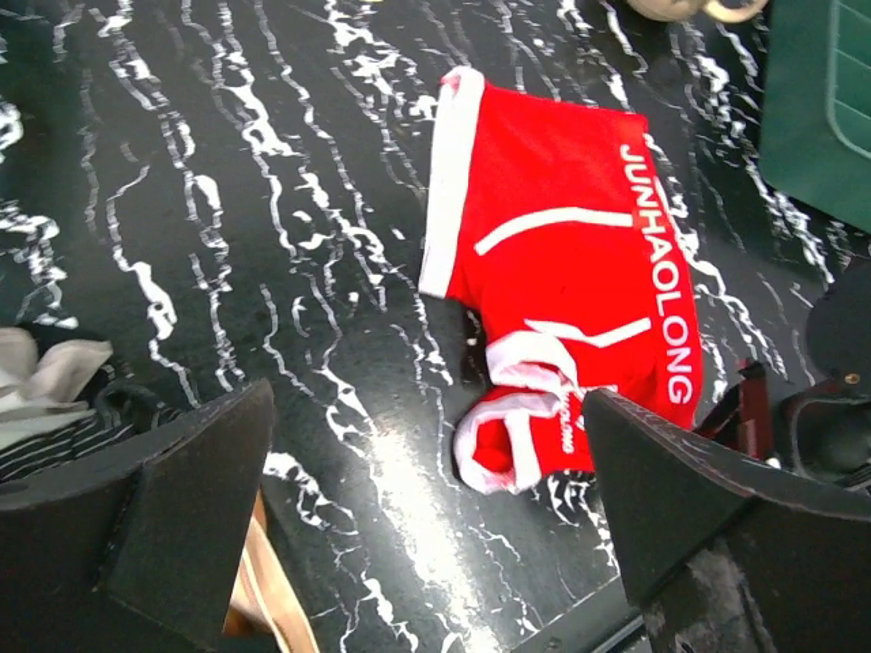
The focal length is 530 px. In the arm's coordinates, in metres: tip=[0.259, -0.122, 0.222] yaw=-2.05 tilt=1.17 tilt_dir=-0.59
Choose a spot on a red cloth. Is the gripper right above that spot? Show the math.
Red cloth: pixel (551, 230)
Where the gripper would land: (344, 448)
Offset right in the image ≈ 0.137 m
Offset up in the image ≈ 0.159 m
Image right, in the arm's axes = (cos(yaw), sin(yaw)) = (cos(-2.05), sin(-2.05)) = (-0.461, -0.887)
Image up, in the arm's axes = (-sin(yaw), cos(yaw)) = (0.887, -0.461)
Move = offset right × image right + offset up × image up = 0.137 × (-0.461, -0.887) + 0.159 × (0.887, -0.461) = (0.078, -0.195) m
New position = tip + move = (0.259, -0.122) + (0.078, -0.195) = (0.337, -0.317) m
Distance to move = √(0.078² + (-0.195)²) = 0.210 m
Lined up (within 0.02 m)? 0.210 ≥ 0.02, so no
